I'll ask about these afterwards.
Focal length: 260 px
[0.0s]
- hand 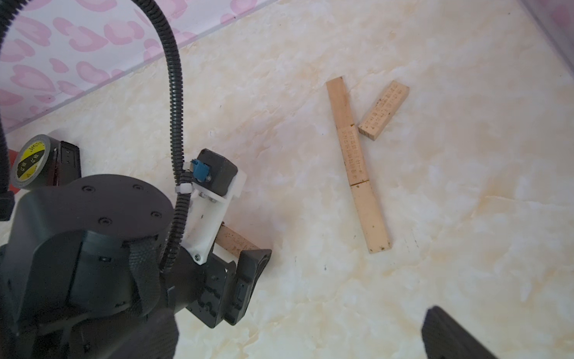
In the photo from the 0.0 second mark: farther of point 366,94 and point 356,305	point 366,94
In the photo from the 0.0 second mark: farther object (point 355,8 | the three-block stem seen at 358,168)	point 355,8
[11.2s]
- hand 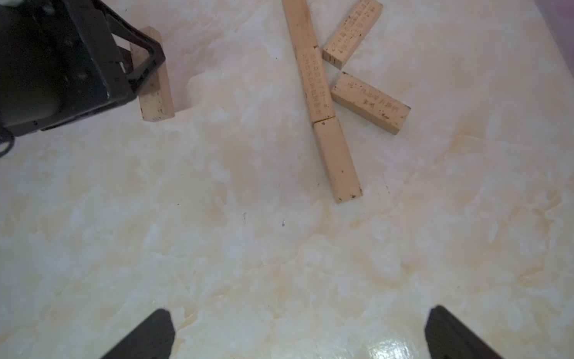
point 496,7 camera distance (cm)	27.1
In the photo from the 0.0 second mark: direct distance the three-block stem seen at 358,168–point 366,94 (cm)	11.0
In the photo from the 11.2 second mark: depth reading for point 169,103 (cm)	24.9
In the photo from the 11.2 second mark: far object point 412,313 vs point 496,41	point 496,41
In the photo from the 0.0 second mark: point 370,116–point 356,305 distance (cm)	21.3
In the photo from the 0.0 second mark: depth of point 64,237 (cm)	13.0
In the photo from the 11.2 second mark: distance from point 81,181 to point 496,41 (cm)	45.7
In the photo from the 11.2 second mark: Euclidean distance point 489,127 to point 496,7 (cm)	13.0
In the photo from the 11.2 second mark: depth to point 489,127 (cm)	25.0
